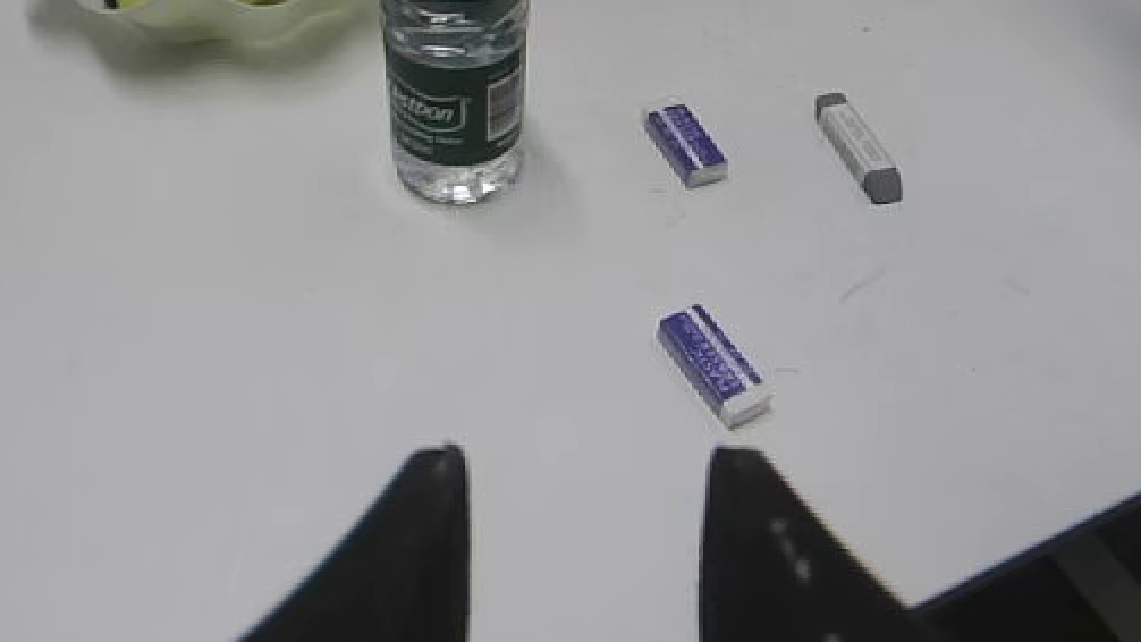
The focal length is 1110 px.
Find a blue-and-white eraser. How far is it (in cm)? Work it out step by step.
Pixel: (690, 336)
Endpoints: (676, 314), (754, 417)
Apparent size = √((754 - 676)² + (417 - 314)²) = 129 px
True size ≈ 5.0 cm
Distance from the camera = focal length · true size / apparent size = 1110 · 5.0 / 129 = 43.0 cm
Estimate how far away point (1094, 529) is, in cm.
40.8
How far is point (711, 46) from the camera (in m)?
0.58
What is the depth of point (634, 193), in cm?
49.9
